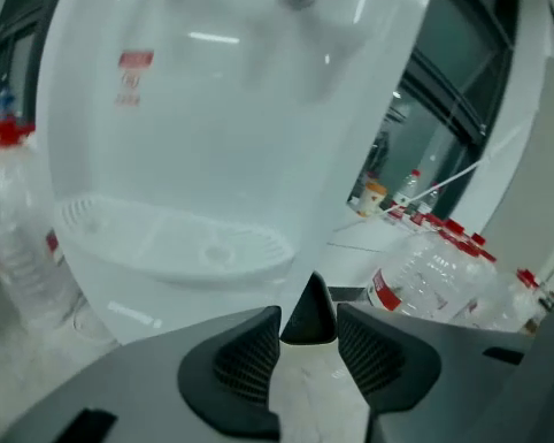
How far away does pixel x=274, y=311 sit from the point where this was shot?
8.9 centimetres
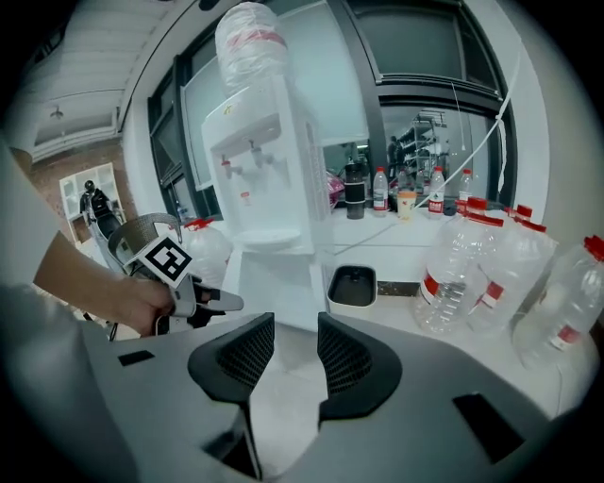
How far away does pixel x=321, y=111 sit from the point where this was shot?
68.0 centimetres
